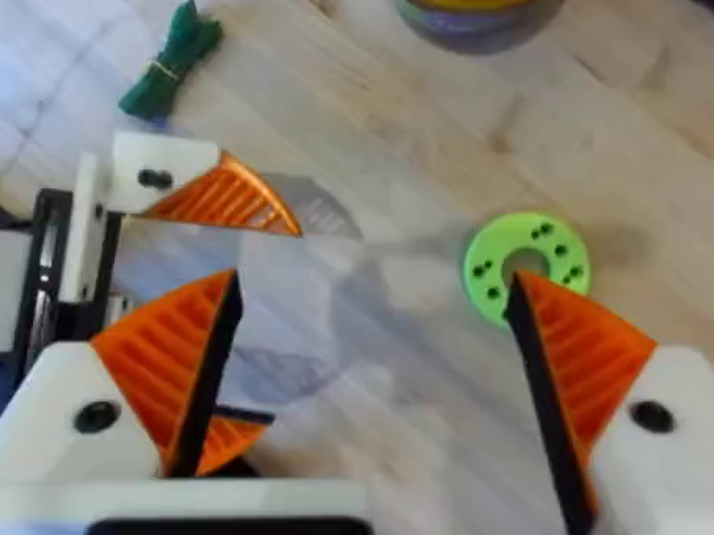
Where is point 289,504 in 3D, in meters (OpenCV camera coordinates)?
(-0.011, 0.040, 0.096)

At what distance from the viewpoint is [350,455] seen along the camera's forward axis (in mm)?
462

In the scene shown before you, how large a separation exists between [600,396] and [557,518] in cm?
37.3

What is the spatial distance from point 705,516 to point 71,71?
514 millimetres

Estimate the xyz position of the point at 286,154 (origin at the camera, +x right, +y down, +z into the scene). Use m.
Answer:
(-0.055, -0.089, 0.451)

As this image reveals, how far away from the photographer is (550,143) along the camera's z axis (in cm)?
42.5

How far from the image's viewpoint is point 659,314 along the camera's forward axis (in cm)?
42.4

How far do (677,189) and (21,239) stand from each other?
0.42m

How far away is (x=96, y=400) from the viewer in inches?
4.84

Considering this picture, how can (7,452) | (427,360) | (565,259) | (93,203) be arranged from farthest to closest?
(427,360), (565,259), (93,203), (7,452)

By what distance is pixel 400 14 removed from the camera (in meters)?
0.43

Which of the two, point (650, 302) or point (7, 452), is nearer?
point (7, 452)

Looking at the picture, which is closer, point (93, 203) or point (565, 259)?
point (93, 203)

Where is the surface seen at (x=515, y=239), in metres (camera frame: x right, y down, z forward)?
(0.115, -0.021, 0.415)

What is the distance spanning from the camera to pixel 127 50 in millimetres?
461

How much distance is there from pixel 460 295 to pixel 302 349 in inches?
5.22

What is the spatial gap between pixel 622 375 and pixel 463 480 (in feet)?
1.15

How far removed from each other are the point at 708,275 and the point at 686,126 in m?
0.11

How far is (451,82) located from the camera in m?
0.43

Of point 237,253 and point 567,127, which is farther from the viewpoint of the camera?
point 237,253

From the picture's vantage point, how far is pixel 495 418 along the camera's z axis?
445mm

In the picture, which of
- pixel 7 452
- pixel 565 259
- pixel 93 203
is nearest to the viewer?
pixel 7 452

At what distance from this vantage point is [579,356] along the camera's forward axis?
0.14m
